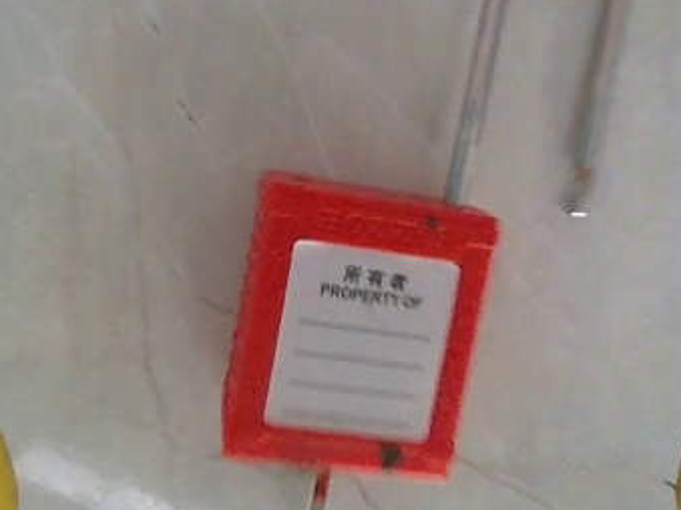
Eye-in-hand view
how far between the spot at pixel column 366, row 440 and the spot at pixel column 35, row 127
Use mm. approximately 76 mm
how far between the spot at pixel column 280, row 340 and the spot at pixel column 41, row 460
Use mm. approximately 54 mm
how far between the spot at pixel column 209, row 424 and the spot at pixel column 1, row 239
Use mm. approximately 50 mm
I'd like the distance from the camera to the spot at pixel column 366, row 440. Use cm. approximately 13.1 cm
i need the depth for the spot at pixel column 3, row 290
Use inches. approximately 5.4 in
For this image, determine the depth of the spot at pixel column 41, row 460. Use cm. approximately 14.5 cm
